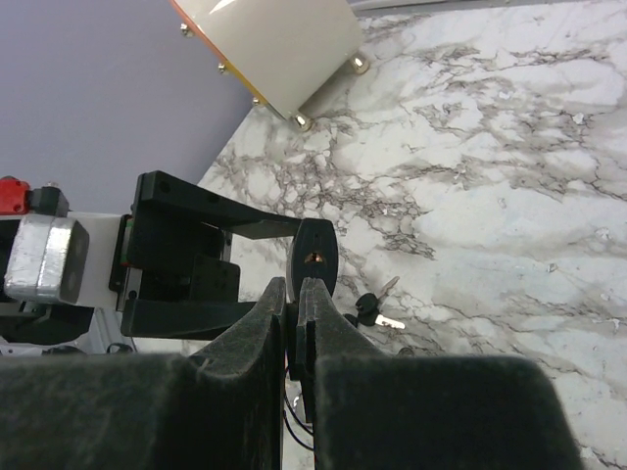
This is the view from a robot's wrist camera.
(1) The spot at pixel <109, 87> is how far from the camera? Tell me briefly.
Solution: It's 67.1 cm away.
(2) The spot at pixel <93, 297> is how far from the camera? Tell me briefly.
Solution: It's 22.6 cm away.
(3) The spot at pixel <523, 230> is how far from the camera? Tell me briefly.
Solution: It's 34.1 cm away.
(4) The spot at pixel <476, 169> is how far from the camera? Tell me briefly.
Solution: It's 39.9 cm away.
